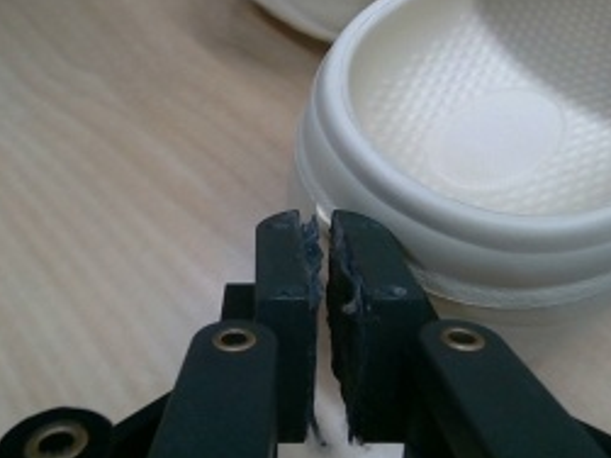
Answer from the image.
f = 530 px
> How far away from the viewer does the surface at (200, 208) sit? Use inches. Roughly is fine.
7 in
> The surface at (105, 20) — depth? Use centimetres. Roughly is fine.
21 cm
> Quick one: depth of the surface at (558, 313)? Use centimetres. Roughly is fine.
9 cm
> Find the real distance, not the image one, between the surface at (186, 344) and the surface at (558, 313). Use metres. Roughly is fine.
0.09 m
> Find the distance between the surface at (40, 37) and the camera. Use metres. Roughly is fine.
0.21 m
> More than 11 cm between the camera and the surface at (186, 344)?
yes
